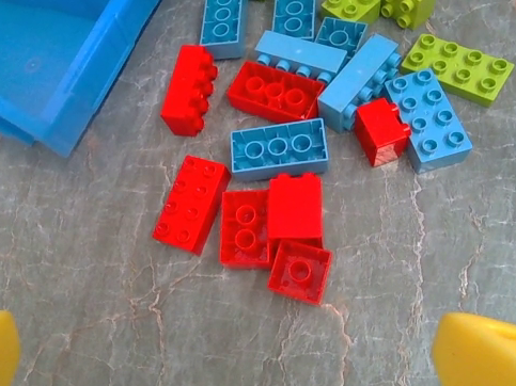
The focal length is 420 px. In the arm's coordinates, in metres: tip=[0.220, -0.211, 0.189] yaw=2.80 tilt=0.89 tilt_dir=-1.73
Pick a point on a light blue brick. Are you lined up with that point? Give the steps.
Light blue brick: at (292, 148)
Where the gripper would land, going straight down: (295, 351)
Offset right in the picture: about 0.009 m
Offset up in the picture: about 0.125 m
Picture right, in the arm's axes = (cos(yaw), sin(yaw)) = (cos(2.80), sin(2.80)) = (-0.942, 0.335)
Picture up, in the arm's axes = (-sin(yaw), cos(yaw)) = (-0.335, -0.942)
Move = offset right * picture right + offset up * picture up = 0.009 * (-0.942, 0.335) + 0.125 * (-0.335, -0.942) = (-0.050, -0.115) m
Goal = tip + move = (0.220, -0.211) + (-0.050, -0.115) = (0.170, -0.326) m
Distance to move = sqrt((-0.050)^2 + (-0.115)^2) = 0.125 m
Lined up (within 0.02 m)? 0.125 >= 0.02, so no
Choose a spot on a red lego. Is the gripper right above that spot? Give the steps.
Red lego: at (187, 218)
Where the gripper would land, going straight down: (295, 351)
Offset right in the picture: about -0.064 m
Offset up in the picture: about 0.084 m
Picture right, in the arm's axes = (cos(yaw), sin(yaw)) = (cos(2.80), sin(2.80)) = (-0.942, 0.335)
Picture up, in the arm's axes = (-sin(yaw), cos(yaw)) = (-0.335, -0.942)
Move = offset right * picture right + offset up * picture up = -0.064 * (-0.942, 0.335) + 0.084 * (-0.335, -0.942) = (0.032, -0.101) m
Goal = tip + move = (0.220, -0.211) + (0.032, -0.101) = (0.252, -0.312) m
Distance to move = sqrt(0.032^2 + (-0.101)^2) = 0.106 m
Lined up (within 0.02 m)? 0.106 >= 0.02, so no
